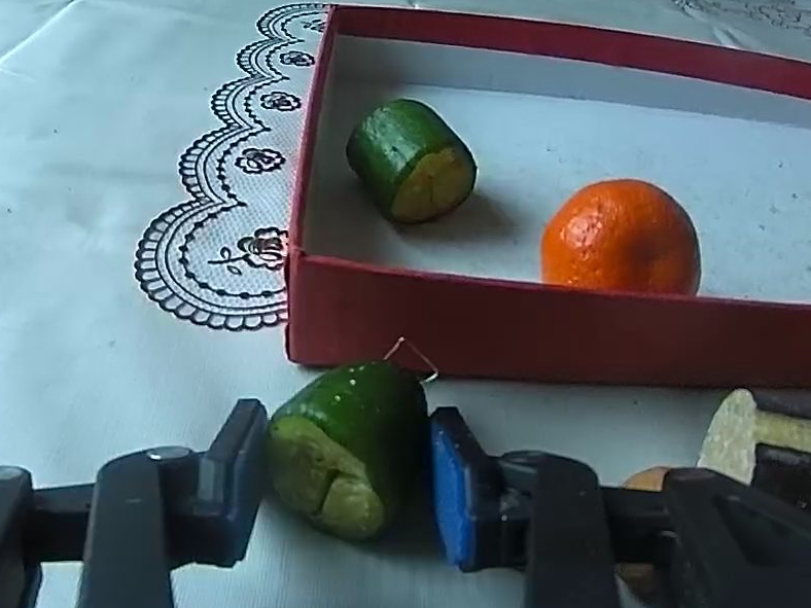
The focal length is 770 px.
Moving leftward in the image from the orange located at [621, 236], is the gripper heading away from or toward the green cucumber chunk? toward
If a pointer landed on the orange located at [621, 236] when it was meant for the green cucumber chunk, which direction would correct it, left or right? left
